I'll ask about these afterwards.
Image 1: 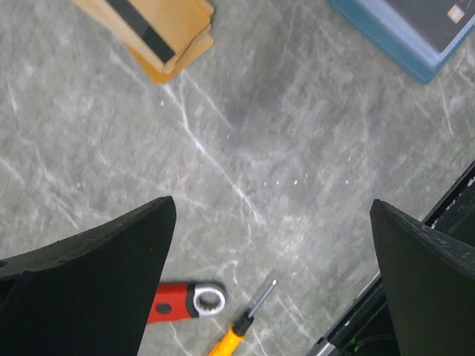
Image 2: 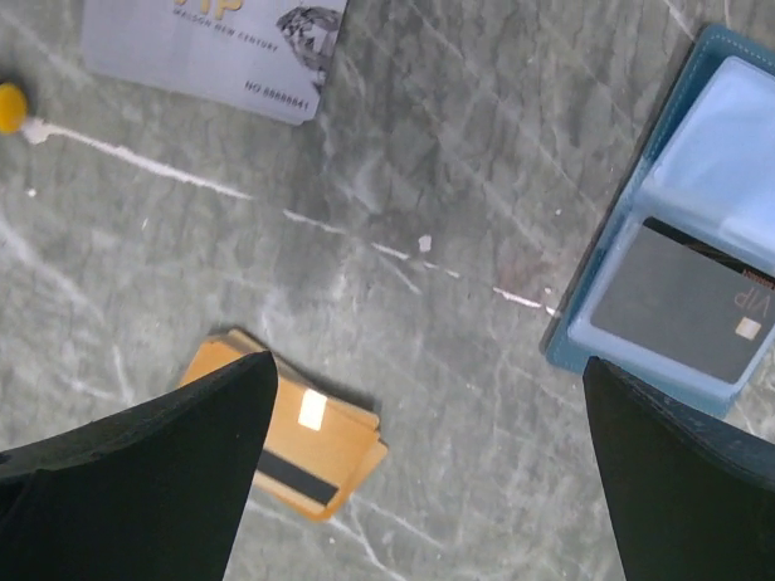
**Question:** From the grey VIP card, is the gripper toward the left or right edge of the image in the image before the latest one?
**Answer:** Left

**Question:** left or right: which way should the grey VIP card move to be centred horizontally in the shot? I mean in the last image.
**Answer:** Left

